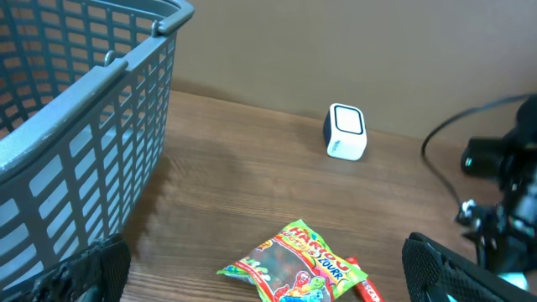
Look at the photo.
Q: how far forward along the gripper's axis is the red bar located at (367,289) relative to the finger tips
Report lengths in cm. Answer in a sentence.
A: Measured along the approach axis, the fingertips are short of the red bar located at (367,289) by 19.6 cm.
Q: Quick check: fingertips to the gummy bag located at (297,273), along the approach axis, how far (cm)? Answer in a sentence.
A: In the pointing direction, the distance still to close between the jaws and the gummy bag located at (297,273) is 18.0 cm.
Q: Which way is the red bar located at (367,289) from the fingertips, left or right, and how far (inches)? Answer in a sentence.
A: To be in line with the red bar located at (367,289), the fingertips should slide 5.7 in to the right.
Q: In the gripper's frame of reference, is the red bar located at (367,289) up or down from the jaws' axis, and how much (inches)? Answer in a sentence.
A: The gripper's vertical error to the red bar located at (367,289), expressed in its own frame, is 11.2 in down.
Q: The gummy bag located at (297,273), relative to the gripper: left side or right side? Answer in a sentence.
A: For alignment with the gummy bag located at (297,273), the direction of travel is right.
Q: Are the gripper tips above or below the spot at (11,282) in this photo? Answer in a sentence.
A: In the photo, the gripper tips are above the spot at (11,282).
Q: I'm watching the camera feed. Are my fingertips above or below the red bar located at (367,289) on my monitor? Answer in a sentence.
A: In the 2D image, the fingertips are above the red bar located at (367,289).
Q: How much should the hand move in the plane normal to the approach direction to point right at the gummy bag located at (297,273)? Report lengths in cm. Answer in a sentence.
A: The sideways and vertical offset from the gripper's axis to the gummy bag located at (297,273) is 3.8 cm to the right and 23.0 cm down.
